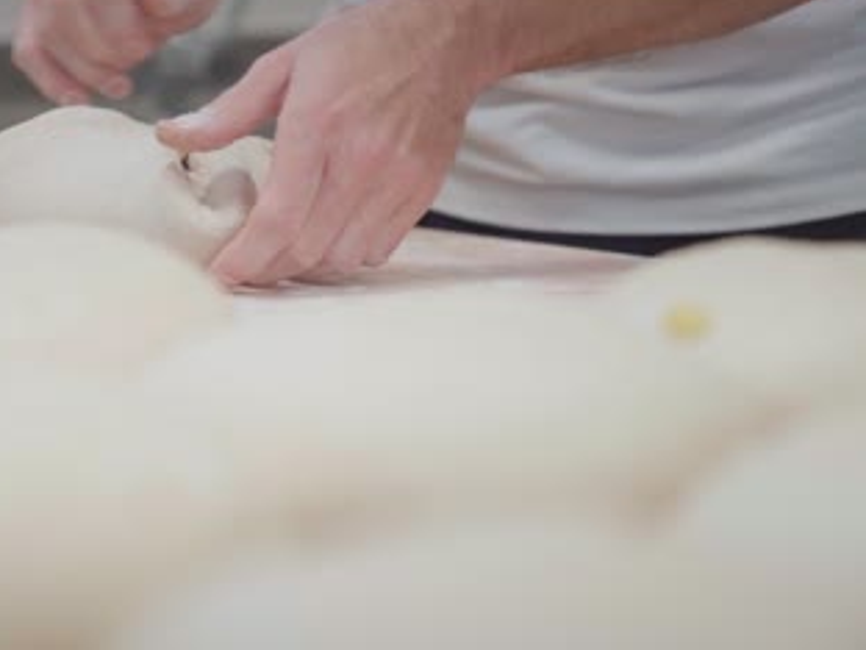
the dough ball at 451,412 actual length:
23.0 centimetres
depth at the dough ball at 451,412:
91.8 centimetres
